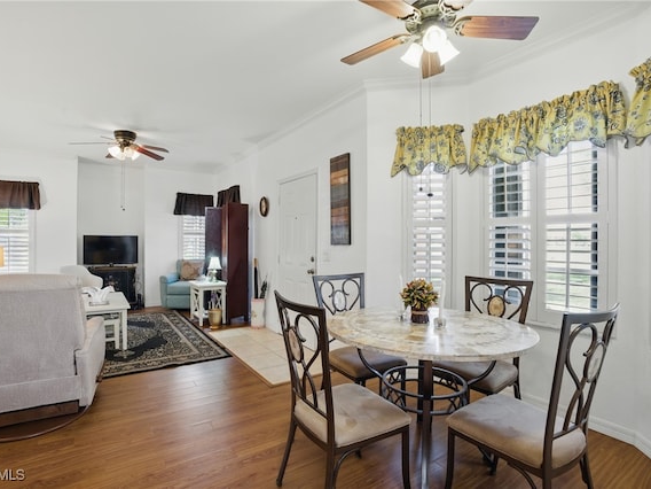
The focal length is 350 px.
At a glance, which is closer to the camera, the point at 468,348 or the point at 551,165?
the point at 468,348

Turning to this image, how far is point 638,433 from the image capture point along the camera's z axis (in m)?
2.25

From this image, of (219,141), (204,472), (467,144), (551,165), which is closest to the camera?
(204,472)

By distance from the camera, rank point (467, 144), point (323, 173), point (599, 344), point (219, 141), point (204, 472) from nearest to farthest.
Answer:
point (599, 344) → point (204, 472) → point (467, 144) → point (323, 173) → point (219, 141)

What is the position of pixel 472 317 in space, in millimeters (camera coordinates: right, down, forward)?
(931, 462, 2280)

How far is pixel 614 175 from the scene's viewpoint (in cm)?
235

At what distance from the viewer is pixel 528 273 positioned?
9.10 ft

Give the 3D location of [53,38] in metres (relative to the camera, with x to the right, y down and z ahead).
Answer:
(-1.93, -1.46, 2.44)

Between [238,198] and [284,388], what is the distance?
3766 mm

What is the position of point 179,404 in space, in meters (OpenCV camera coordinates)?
(-1.13, 1.23, 2.69)

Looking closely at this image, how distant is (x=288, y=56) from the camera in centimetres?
277

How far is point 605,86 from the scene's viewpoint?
7.64 ft

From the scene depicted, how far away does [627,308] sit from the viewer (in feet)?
7.54

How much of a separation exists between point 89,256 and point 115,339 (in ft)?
9.69

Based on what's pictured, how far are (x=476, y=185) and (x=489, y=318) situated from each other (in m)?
1.31

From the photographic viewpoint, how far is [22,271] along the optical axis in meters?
5.49

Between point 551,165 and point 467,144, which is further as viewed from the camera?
point 467,144

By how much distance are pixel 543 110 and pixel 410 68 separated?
108 cm

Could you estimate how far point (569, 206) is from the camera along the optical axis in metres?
2.57

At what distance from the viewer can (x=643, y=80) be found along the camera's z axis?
2.11 metres

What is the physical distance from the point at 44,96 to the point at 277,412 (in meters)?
3.76

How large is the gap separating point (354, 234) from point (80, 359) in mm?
2403

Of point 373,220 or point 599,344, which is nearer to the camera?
point 599,344
